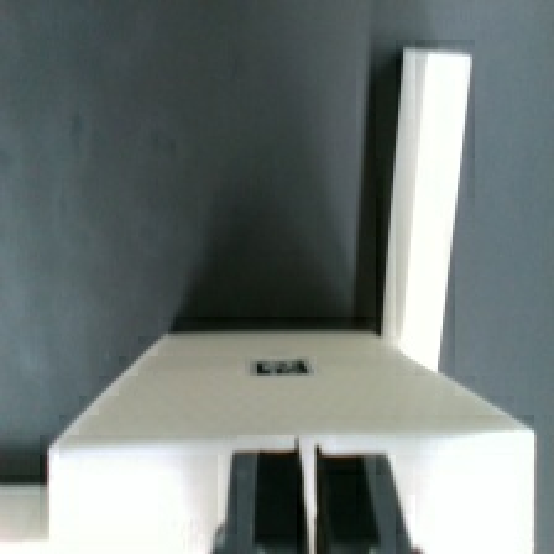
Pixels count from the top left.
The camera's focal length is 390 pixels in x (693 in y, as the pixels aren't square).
Input: How far off is point (53, 426) from whoever took this picture? (Unit: mm) Roughly is fine.
Output: The camera is 230 mm from point (53, 426).
Input: 90 mm: is point (476, 169) farther than that from the camera? Yes or no?
Output: yes
Input: How far does point (448, 58) lie from the point of view of this shot? (Unit: mm) Roughly is fine.
Output: Depth: 175 mm.
Input: Which is closer: point (424, 263), point (540, 510)?
Output: Point (424, 263) is closer.
Input: Give the depth of point (21, 75) relative to the camera. (Unit: mm) Roughly is fine.
Output: About 191 mm.
Input: Give me the range from the camera to point (342, 132). (Unit: mm) Roughly is fine.
Output: The camera is 209 mm from point (342, 132).
